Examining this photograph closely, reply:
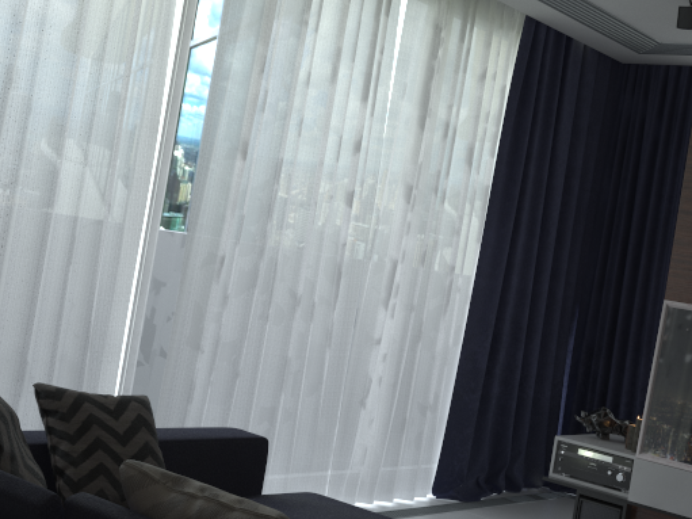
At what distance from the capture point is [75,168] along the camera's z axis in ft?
14.0

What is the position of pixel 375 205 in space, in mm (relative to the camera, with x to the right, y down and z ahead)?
(139, -250, 5505)

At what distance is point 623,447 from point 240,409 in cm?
180

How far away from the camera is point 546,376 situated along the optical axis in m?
6.83

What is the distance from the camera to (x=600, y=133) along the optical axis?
7.05 meters

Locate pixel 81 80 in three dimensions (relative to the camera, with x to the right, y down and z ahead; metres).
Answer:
(-0.94, -0.64, 4.27)

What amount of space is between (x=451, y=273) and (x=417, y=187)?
0.52 meters

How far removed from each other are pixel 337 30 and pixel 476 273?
1.67 meters

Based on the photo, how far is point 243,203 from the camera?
15.9 feet

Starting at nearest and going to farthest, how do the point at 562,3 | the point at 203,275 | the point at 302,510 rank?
the point at 302,510 < the point at 203,275 < the point at 562,3

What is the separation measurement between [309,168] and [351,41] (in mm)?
606

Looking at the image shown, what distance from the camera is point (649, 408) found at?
5.21 metres

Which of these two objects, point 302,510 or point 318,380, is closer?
point 302,510

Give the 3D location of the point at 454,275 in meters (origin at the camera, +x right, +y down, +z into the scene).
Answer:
(0.56, 0.08, 6.10)

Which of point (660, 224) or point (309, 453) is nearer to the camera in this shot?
point (309, 453)

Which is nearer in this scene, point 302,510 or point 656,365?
point 302,510

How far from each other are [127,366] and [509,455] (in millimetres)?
2676

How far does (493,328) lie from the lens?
6.44 meters

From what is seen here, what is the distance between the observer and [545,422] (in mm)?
6855

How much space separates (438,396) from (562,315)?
4.02 feet

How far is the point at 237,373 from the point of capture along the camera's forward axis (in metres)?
4.92

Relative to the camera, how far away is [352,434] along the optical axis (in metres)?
5.58

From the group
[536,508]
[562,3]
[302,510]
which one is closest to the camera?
[302,510]
